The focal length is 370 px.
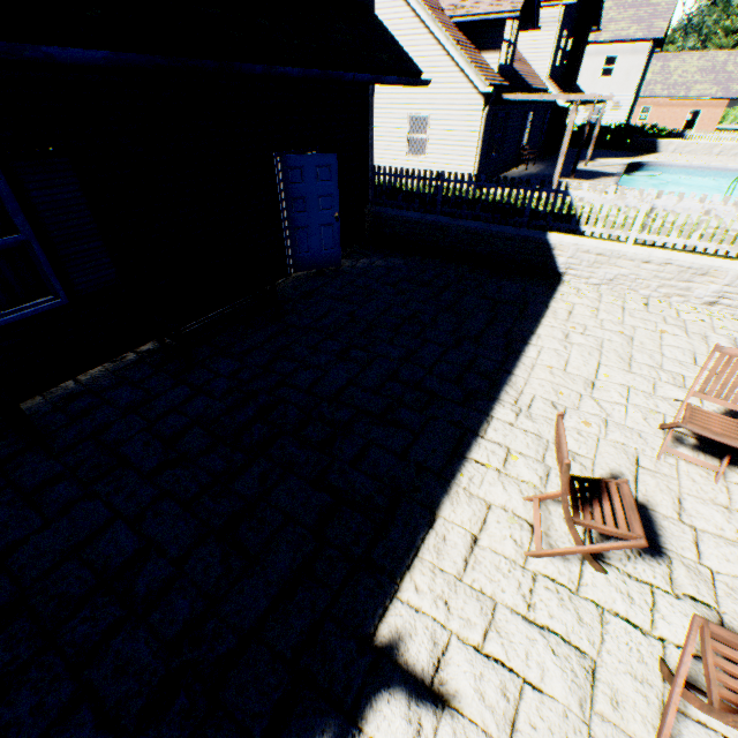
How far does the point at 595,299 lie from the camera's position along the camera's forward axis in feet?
23.0

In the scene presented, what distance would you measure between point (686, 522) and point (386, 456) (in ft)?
9.08

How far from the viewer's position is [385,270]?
26.7 ft

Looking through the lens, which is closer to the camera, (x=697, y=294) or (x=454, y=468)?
(x=454, y=468)

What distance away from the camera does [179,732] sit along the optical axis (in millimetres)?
2203

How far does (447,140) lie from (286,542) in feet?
53.7

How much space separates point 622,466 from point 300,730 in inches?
143

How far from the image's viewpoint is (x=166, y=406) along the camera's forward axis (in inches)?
178

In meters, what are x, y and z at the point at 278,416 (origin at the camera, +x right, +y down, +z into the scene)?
(-1.08, 0.57, 4.39)

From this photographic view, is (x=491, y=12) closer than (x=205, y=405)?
No

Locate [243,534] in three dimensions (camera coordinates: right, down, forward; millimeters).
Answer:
(-1087, 1437, 3205)

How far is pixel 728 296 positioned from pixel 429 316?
5.24m

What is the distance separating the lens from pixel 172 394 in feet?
15.4

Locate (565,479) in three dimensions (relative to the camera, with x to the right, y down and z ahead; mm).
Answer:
(1339, 750, 2514)

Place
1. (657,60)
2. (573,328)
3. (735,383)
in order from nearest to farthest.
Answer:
(735,383)
(573,328)
(657,60)

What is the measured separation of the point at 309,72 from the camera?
4.85 meters

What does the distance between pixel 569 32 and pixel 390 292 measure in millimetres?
24337

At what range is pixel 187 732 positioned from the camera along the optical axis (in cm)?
220

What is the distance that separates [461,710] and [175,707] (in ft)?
5.83

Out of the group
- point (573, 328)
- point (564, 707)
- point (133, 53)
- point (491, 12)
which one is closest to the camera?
point (564, 707)

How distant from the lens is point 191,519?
332cm

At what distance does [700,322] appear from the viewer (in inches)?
248

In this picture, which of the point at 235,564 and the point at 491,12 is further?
the point at 491,12
